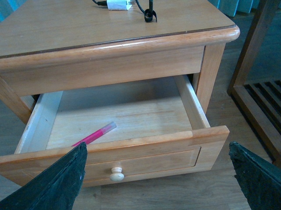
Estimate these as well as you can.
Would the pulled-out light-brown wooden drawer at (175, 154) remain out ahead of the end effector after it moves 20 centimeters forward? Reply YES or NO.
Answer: NO
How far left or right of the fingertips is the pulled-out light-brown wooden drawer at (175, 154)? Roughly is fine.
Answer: 5 centimeters right
